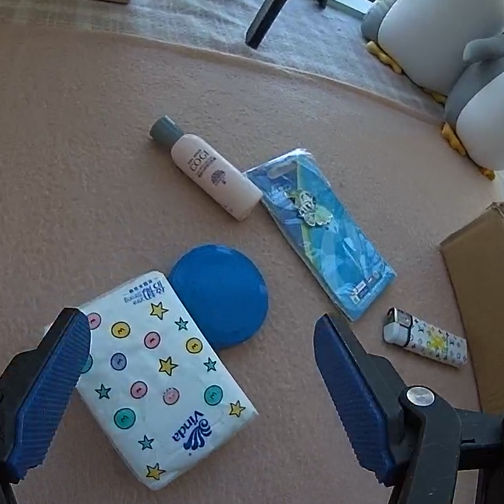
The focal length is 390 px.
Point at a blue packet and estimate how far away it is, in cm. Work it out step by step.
Position in the image: (313, 219)
Edges: (272, 159), (372, 301)
Apparent size = sqrt((372 - 272)^2 + (301 - 159)^2) = 174 px
Actual size ≈ 10.8 cm
Depth = focal length * actual size / apparent size = 390 * 10.8 / 174 = 24.2 cm
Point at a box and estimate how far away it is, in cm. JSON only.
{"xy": [494, 302], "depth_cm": 22.2}
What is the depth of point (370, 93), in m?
0.352
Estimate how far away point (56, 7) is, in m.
0.263
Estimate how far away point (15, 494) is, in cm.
11.3
